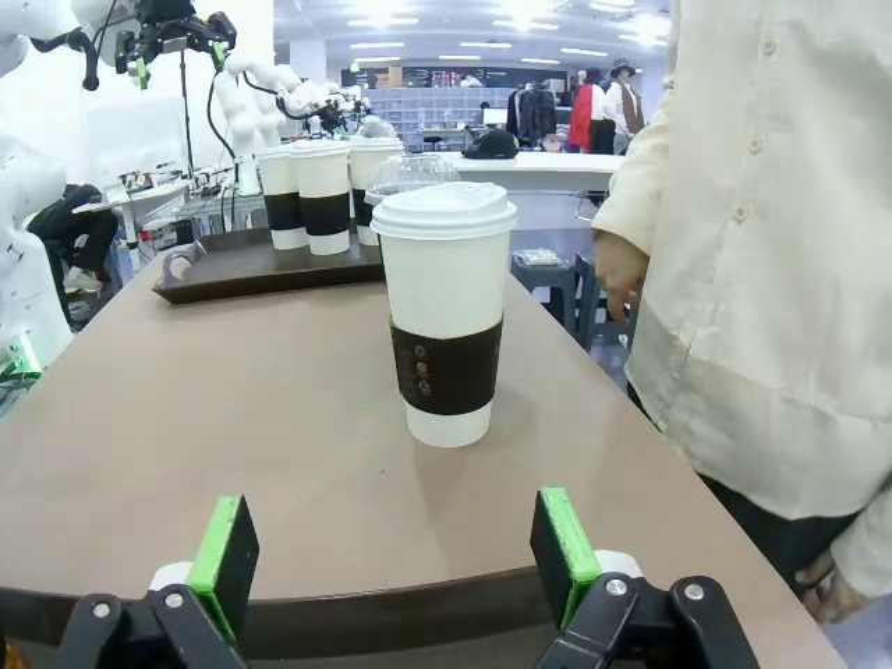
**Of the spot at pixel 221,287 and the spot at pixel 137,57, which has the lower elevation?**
spot at pixel 221,287

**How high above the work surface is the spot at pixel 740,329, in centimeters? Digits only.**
6

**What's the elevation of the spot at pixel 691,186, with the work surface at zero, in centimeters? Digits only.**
16

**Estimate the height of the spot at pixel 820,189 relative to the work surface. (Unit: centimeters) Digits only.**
19

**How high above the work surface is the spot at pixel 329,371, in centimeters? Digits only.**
0

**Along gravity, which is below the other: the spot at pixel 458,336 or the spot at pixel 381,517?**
spot at pixel 381,517

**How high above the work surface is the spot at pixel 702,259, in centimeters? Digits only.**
10

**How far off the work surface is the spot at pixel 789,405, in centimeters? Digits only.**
2

